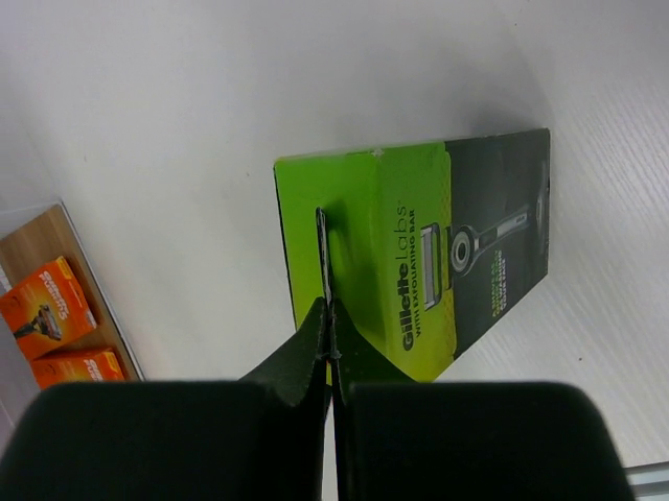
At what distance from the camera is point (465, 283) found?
0.175 meters

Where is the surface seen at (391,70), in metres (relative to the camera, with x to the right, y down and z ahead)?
(0.043, -0.133, 0.299)

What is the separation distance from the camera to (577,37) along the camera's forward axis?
24.6cm

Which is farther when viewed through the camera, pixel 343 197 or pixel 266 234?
pixel 266 234

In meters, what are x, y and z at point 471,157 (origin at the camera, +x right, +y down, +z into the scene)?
(0.059, -0.040, 0.172)

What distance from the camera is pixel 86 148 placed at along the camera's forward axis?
1.527ft

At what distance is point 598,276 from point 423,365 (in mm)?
193

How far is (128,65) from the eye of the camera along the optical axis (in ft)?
1.330

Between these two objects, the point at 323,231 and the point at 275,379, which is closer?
the point at 275,379

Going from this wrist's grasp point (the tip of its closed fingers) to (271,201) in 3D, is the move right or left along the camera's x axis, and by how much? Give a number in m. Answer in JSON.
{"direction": "left", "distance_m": 0.054}

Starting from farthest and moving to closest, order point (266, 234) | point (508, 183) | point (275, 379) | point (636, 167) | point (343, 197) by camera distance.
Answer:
point (266, 234) → point (636, 167) → point (508, 183) → point (343, 197) → point (275, 379)

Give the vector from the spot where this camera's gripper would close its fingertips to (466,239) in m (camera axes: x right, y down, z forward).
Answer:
(0.059, -0.026, 0.024)

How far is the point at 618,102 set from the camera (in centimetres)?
24.6

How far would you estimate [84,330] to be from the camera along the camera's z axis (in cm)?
50.6

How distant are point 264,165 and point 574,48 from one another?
24.5 cm

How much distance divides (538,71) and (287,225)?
20.9 cm

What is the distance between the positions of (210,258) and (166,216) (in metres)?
0.069

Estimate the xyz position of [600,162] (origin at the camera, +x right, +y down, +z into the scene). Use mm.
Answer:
(171, -57, 258)

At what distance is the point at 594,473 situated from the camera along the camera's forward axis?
29mm

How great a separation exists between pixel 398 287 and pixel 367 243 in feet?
0.062

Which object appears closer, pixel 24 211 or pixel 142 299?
pixel 142 299

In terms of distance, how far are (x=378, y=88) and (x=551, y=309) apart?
8.15 inches

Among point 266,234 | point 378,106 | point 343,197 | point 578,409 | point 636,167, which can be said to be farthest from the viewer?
point 266,234

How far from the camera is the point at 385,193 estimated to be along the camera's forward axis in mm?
129

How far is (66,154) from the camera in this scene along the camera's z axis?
1.587 feet

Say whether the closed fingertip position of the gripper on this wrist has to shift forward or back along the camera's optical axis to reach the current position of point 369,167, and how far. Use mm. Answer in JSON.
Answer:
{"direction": "back", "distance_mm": 22}

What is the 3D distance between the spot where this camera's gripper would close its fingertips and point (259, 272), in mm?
263
